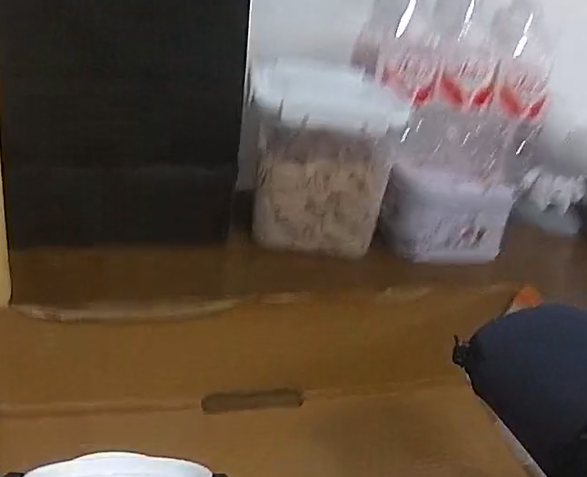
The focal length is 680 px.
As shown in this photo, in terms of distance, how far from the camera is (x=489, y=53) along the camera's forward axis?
1.999 feet

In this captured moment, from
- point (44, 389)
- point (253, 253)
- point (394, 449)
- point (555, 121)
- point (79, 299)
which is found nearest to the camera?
point (44, 389)

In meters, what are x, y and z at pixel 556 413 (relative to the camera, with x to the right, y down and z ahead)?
(0.091, 0.055, 0.212)

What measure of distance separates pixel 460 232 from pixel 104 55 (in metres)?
0.318

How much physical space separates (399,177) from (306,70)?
117 millimetres

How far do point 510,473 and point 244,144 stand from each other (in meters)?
0.323

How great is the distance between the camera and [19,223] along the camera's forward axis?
481mm

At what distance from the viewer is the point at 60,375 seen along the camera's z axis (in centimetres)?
32.7

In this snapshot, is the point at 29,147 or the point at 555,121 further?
the point at 555,121

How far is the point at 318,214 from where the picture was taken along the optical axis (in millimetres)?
527

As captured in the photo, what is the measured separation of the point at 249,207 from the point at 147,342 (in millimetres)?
260

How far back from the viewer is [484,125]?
2.039 feet

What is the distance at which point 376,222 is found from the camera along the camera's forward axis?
0.594 meters

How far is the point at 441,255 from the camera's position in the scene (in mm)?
569

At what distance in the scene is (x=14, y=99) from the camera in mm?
445

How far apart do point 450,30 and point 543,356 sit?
43.9 centimetres

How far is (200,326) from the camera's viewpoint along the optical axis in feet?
1.119

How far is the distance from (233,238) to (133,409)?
221 millimetres

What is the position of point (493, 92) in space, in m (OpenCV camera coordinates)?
(0.193, -0.138, 0.612)

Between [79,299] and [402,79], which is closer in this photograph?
[79,299]

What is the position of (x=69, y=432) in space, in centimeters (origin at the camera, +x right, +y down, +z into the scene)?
(-11.3, 10.0, 32.4)

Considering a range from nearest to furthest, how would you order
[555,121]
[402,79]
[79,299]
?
[79,299]
[402,79]
[555,121]

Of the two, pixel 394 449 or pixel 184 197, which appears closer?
pixel 394 449
